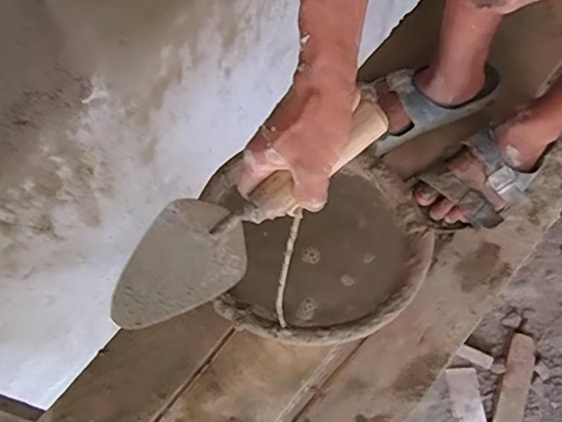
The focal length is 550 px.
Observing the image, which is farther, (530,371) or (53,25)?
(530,371)

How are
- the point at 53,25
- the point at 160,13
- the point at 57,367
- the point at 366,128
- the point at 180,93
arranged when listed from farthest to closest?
the point at 57,367
the point at 180,93
the point at 160,13
the point at 53,25
the point at 366,128

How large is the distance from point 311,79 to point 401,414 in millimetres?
490

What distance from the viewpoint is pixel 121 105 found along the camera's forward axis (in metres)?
0.95

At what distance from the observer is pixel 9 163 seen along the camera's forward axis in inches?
31.56

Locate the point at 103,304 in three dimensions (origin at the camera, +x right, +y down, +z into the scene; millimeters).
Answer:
(-466, 245, 1429)

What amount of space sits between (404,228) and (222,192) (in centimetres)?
21.6

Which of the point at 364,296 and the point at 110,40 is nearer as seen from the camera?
the point at 364,296

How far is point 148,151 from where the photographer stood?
114.4 centimetres

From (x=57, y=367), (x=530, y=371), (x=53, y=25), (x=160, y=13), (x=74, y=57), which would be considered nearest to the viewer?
(x=53, y=25)

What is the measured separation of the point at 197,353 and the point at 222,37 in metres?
0.64

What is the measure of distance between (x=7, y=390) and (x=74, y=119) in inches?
31.50

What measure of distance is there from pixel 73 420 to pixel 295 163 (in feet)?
1.68

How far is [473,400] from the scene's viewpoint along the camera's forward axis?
254.7cm

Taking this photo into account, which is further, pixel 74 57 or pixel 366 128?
pixel 74 57

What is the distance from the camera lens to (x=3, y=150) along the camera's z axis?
0.77m

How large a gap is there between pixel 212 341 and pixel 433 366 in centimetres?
29.0

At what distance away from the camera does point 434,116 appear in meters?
0.78

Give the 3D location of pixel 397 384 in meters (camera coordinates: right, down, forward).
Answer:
(0.149, 0.223, 0.719)

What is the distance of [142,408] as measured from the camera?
2.323 feet

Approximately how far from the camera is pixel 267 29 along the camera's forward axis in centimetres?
123.6

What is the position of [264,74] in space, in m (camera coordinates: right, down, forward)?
(-0.042, -0.331, 1.347)

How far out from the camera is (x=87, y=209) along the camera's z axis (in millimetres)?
1073
